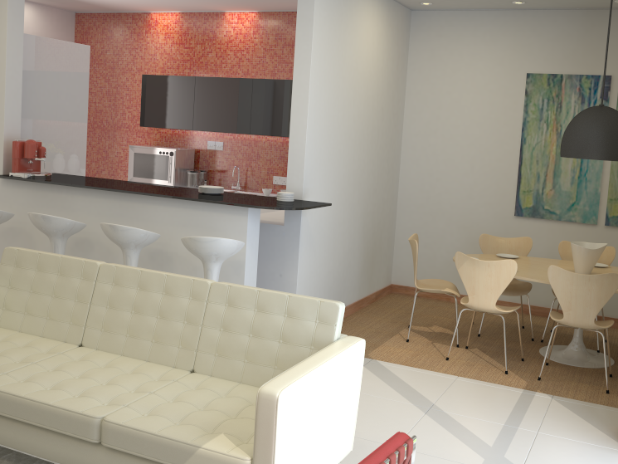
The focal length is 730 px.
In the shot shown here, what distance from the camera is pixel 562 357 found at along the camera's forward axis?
20.6 feet

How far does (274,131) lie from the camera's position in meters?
8.52

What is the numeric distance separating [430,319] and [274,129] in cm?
288

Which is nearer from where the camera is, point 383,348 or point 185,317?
point 185,317

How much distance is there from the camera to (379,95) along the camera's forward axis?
24.3ft

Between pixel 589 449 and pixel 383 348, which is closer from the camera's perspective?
pixel 589 449

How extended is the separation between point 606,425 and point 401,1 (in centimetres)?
468

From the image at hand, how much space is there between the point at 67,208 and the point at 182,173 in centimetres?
292

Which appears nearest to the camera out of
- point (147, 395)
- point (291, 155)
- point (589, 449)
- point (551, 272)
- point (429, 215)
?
point (147, 395)

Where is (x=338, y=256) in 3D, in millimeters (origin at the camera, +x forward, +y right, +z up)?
(6925, 282, -224)

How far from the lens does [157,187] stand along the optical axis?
6397mm

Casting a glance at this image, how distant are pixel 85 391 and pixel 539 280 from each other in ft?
12.0

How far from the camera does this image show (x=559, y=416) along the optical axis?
4.95m

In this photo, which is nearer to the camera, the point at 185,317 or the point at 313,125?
the point at 185,317

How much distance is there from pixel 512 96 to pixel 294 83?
2817 mm

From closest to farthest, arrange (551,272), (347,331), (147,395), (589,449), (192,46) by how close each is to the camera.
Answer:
(147,395) → (589,449) → (551,272) → (347,331) → (192,46)

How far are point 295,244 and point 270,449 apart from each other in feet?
10.5

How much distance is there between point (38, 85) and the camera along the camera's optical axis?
710 centimetres

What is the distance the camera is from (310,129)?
605cm

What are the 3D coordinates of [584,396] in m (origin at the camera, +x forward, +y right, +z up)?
(5.39, 2.01, -1.19)

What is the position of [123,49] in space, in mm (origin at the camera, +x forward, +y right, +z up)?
(9771, -2489, 2445)

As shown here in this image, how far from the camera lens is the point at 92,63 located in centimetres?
1002

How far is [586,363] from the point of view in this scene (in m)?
6.16
